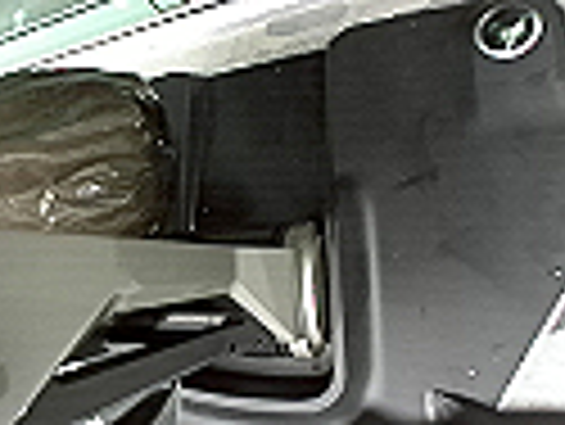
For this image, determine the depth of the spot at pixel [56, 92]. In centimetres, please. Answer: About 33.6 cm
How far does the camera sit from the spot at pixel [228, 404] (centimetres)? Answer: About 38.2 cm
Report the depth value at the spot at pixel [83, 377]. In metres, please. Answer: About 0.159 m
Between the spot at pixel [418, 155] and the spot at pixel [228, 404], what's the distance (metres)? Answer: About 0.298 m
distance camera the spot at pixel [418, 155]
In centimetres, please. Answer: About 40.3 cm
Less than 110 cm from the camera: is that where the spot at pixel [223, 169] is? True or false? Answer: True
